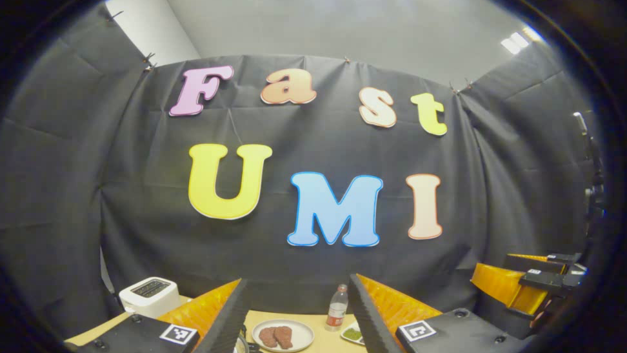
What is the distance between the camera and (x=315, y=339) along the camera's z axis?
473mm

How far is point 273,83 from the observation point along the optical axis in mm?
849

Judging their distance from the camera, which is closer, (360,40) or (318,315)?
(318,315)

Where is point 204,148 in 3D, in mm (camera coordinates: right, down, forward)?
(-438, -138, 748)

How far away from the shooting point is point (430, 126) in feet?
2.763

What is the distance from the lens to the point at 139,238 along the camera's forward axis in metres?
0.660

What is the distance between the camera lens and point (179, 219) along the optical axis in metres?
0.701

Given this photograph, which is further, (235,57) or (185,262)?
(235,57)

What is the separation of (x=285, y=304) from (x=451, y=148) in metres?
1.098

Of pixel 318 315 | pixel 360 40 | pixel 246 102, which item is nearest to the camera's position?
pixel 318 315

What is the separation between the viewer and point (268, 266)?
712mm

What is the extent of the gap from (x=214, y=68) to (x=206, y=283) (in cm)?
116.1

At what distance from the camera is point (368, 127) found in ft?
2.734

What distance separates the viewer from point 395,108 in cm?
86.1

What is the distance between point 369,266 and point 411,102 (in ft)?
2.847

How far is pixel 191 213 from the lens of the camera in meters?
0.711

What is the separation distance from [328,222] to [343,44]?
6.686ft

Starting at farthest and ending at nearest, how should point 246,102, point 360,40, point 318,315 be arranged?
1. point 360,40
2. point 246,102
3. point 318,315

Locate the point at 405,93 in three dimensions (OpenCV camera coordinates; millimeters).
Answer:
(465, -470, 880)

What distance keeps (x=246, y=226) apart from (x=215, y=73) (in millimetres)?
842

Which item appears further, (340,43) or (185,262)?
(340,43)

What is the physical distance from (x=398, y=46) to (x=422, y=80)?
120.9cm

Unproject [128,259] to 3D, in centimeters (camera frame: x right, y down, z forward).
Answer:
(-90.7, 45.4, 61.7)
